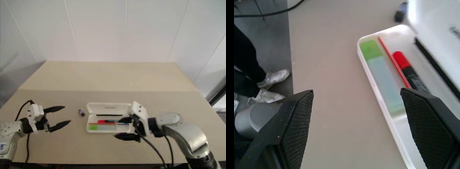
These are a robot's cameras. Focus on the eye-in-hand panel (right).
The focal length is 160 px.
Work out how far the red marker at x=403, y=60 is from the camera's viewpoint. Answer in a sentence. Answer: Relative to the camera, the red marker at x=403, y=60 sits at a depth of 20.9 centimetres.
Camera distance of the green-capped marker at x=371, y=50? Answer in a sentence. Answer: The estimated depth of the green-capped marker at x=371, y=50 from the camera is 22.7 centimetres.
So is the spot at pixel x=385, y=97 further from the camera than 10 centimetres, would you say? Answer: yes
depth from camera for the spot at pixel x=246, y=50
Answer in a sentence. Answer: The z-distance from the camera to the spot at pixel x=246, y=50 is 86.9 centimetres.
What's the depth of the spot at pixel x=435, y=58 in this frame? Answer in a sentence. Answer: From the lens, the spot at pixel x=435, y=58 is about 19.8 centimetres away.
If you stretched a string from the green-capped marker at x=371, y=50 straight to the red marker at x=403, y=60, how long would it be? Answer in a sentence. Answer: The distance of the green-capped marker at x=371, y=50 from the red marker at x=403, y=60 is about 4.7 centimetres.
